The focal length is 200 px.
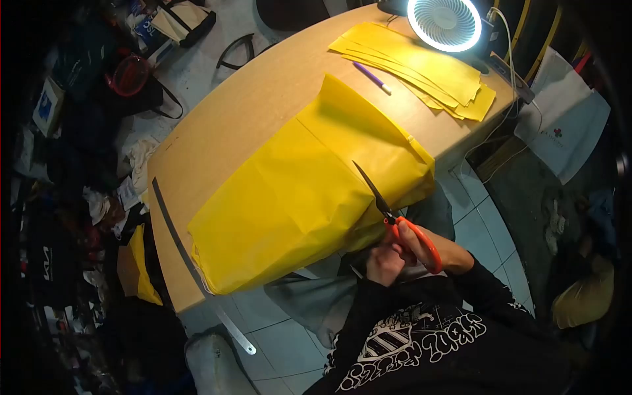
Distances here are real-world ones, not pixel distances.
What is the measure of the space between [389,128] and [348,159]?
3.65 inches

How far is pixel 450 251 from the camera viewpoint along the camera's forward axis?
24.0 cm

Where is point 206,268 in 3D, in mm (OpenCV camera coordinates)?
(-254, 147, 384)

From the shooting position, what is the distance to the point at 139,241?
36.47 inches

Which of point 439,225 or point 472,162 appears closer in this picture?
point 439,225

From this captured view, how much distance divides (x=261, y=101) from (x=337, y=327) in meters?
0.597

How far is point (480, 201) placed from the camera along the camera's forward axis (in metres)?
0.904

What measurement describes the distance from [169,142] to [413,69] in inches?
29.68

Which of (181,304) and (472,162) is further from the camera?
(472,162)

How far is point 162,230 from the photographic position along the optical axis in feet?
1.511

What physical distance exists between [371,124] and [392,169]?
88mm

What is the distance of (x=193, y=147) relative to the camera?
0.473 m

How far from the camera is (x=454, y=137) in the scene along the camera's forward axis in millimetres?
308

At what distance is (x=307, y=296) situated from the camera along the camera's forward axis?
0.552 metres

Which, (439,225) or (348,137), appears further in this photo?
(439,225)

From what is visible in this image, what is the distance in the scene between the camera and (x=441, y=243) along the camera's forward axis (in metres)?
0.254

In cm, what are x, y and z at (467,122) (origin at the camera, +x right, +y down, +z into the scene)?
(29.2, -16.1, 30.0)

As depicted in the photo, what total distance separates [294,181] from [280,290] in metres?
0.408

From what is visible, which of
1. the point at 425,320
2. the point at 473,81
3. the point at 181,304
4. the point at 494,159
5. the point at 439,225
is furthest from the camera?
the point at 494,159

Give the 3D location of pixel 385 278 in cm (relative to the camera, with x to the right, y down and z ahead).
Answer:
(13.7, 15.9, 38.9)

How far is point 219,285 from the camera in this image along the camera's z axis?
1.224 feet

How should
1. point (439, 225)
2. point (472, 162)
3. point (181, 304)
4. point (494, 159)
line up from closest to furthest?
point (181, 304) < point (439, 225) < point (494, 159) < point (472, 162)

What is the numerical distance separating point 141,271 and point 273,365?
1.073m
